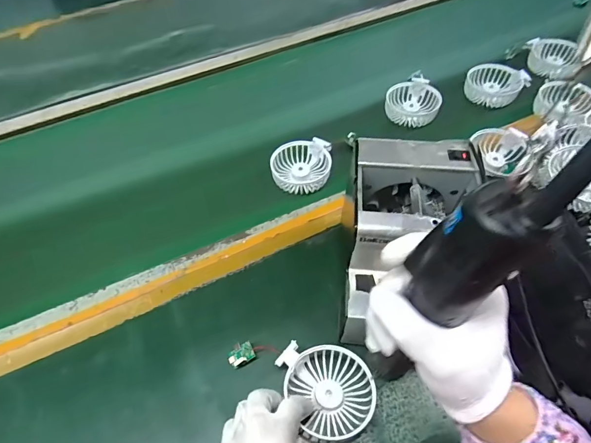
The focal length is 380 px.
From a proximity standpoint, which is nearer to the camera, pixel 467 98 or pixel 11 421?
pixel 11 421

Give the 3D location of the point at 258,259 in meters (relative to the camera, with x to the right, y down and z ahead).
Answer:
(-0.050, 0.052, 0.497)

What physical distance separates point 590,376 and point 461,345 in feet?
0.889

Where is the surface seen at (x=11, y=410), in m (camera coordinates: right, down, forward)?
(-0.312, 0.207, 0.389)

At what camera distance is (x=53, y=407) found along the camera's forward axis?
1.285 ft

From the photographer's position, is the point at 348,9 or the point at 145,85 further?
the point at 348,9

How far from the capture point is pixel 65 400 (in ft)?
1.303

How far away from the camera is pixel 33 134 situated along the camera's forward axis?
68.3 cm

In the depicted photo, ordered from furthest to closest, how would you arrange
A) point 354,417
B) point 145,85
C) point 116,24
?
point 116,24
point 145,85
point 354,417

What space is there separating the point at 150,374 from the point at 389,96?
1.806 feet

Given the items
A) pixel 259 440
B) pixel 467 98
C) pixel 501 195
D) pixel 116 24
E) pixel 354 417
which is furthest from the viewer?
pixel 116 24

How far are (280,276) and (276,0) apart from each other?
2.531ft

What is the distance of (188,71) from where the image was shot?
781 mm

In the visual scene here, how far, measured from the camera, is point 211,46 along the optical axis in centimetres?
82.2

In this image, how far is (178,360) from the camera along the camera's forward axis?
0.424 m

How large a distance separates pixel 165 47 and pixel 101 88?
0.182m

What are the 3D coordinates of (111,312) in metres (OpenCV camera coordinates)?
(-0.229, 0.114, 0.456)

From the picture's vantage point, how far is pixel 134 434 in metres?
0.379

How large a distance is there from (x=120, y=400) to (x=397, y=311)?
341 mm

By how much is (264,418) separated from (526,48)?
751mm

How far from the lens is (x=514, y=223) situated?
0.163 m

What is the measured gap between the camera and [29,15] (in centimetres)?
225.3

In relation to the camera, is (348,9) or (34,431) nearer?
(34,431)
